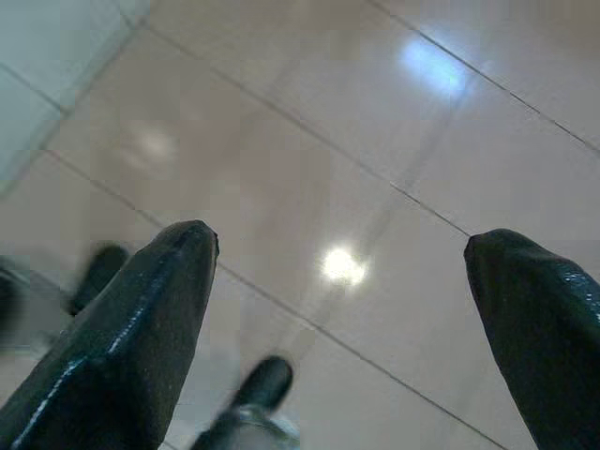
Question: From where this photo was taken, how far away is the point at column 415, row 45? (Unit: centimetres)
Answer: 75.9cm.

Question: Tell me if the point at column 41, row 81 is nearer to the camera than 150cm.
Answer: Yes.

Question: I'd like the distance from the camera to the point at column 248, row 312. (Unit: centimetres)
Answer: 65.1cm.

Question: camera distance: the point at column 540, row 421 less than the point at column 360, row 112?
Answer: Yes.

Question: Looking at this photo, what's the depth of the point at column 396, row 130? (Unit: centimetres)
Answer: 72.2cm.

Question: Find the distance between the point at column 137, row 284 and the camera. (Unit: centimetres)
Answer: 6.7cm.

Question: How far are the point at column 540, row 421 and the point at column 137, row 284 from each other? (Unit: centimetres)
Answer: 7.8cm.

